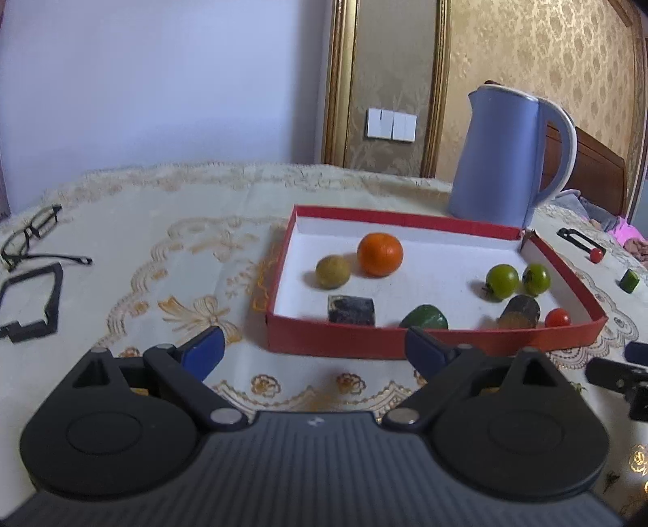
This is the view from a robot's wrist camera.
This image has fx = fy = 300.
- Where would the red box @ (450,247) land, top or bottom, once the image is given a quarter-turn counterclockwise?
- Top.
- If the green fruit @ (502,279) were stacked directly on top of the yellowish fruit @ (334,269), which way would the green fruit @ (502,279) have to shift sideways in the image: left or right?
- Left.
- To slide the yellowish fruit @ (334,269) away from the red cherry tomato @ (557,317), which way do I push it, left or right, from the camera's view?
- Left.
